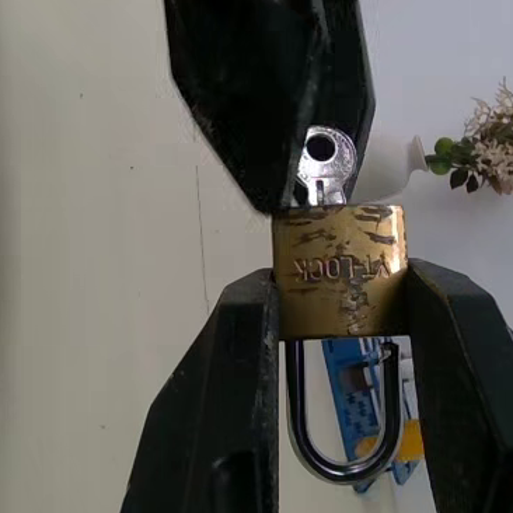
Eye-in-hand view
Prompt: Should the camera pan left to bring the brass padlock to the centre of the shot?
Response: no

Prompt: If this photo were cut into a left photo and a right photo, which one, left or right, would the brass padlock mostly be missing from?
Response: left

